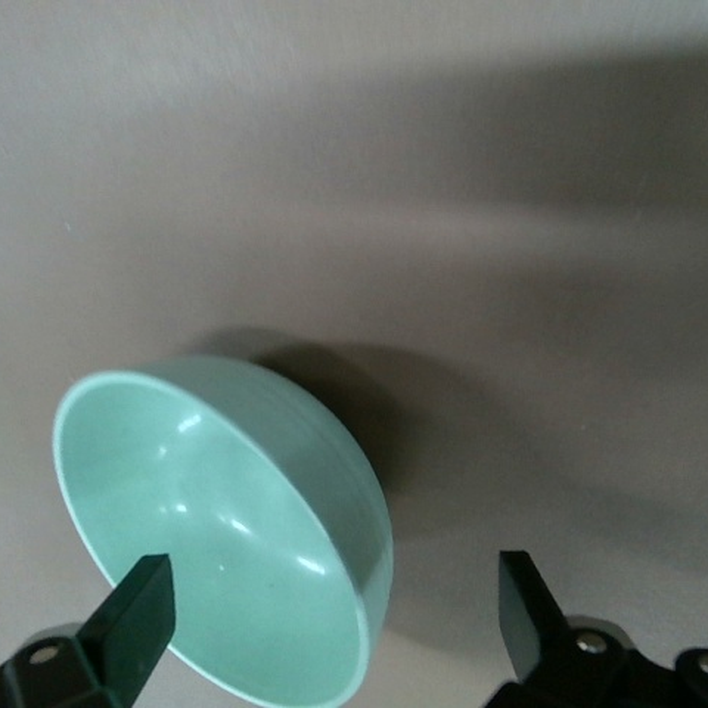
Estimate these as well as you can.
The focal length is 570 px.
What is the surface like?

Plain, smooth and greyish-beige

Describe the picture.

A glossy mint-green bowl sits tilted on a plain greyish surface, with the two black fingers of a gripper at the bottom of the view.

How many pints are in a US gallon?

8 pints

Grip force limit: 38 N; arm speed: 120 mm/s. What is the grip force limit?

The grip force limit is 38 N.

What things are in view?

A mint-green bowl and two black gripper fingers are in view.

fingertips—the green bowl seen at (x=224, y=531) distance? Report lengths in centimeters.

About 10.3 centimeters straight-line.

